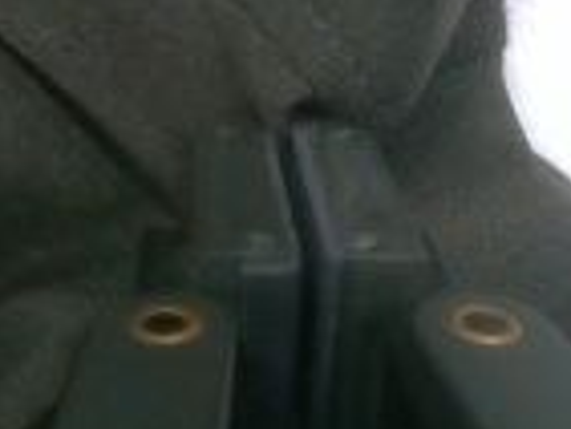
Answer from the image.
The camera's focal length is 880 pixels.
0.03 meters: is pixel (168, 422) farther than that from the camera? Answer: Yes
Please report the distance between the lens and pixel (321, 341). Roughly is fine. Answer: About 0.09 meters
In this photo, does pixel (164, 418) lie less than 0.03 meters from the point the shot was taken from? Answer: No
How far does the camera sit from pixel (556, 74)? Roughly is fine. Answer: About 0.13 meters
Could you check if pixel (500, 418) is closer to the camera than 0.2 meters? Answer: Yes
Let me know the depth of pixel (411, 265). Roughly is fine. Answer: About 0.08 meters
